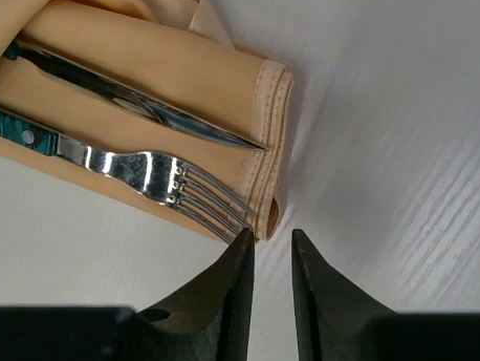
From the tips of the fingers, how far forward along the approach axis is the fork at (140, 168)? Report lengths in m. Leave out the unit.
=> 0.041
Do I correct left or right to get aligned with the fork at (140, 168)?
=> left
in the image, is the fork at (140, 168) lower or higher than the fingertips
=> higher
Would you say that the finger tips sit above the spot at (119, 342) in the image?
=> yes
